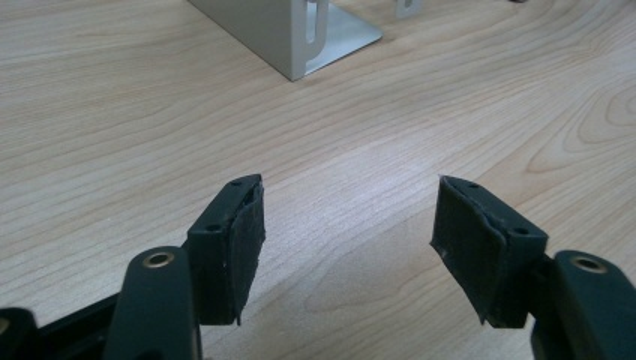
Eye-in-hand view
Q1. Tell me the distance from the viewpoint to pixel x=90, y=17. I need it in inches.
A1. 8.9

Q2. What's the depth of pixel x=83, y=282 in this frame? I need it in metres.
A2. 0.115

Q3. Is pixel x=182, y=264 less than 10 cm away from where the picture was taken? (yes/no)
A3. yes

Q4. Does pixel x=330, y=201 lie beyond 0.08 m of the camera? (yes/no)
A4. yes

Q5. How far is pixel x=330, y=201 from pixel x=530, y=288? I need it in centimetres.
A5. 8.5

